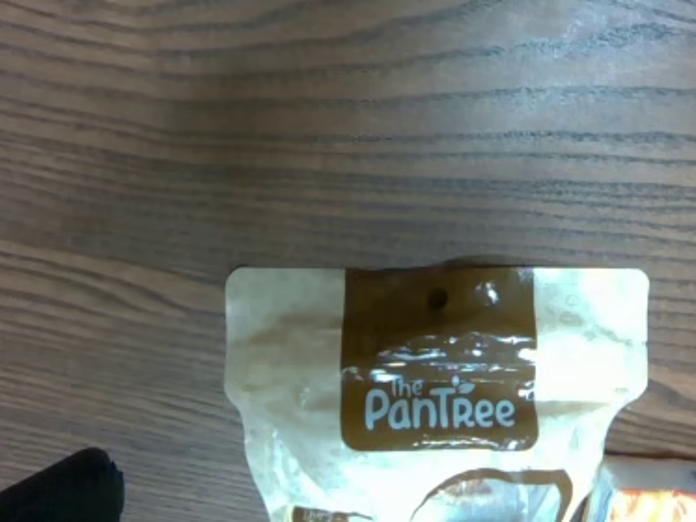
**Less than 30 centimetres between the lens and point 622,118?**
Yes.

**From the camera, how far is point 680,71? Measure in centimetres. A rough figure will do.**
I'd estimate 19 centimetres.

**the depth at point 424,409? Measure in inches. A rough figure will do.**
Roughly 8 inches from the viewpoint.

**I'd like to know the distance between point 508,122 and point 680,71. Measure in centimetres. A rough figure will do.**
Estimated: 6 centimetres.

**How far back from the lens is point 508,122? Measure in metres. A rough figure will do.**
Looks like 0.20 metres.

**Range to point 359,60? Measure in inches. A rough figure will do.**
It's roughly 8 inches from the lens.

